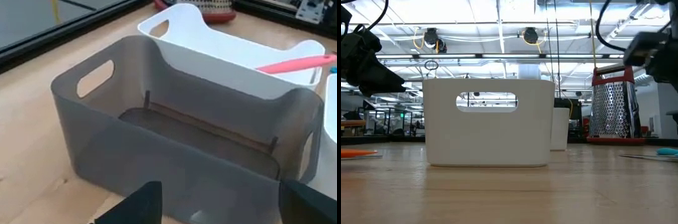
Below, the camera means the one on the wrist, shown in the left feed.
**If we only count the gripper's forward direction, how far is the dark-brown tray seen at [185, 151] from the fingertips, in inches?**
I'd say 3.7 in.

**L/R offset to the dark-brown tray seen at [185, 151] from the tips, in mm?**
About 12 mm left.

